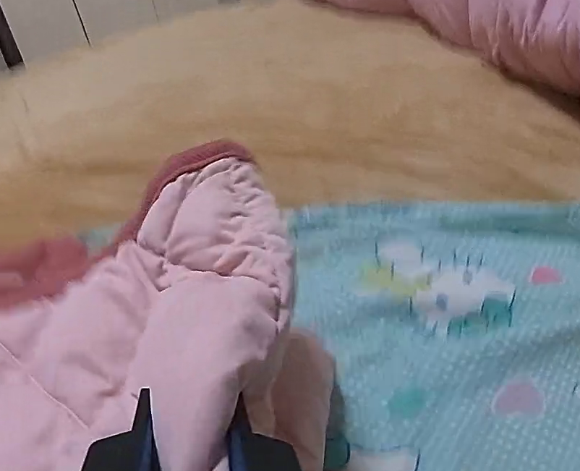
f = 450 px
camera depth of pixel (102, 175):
48.4 centimeters
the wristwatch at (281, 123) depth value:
not in this picture
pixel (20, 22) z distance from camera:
189.4 centimeters
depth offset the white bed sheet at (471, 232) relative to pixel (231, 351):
not in the image
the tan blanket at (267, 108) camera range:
58.7 centimeters
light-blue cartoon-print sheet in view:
YES
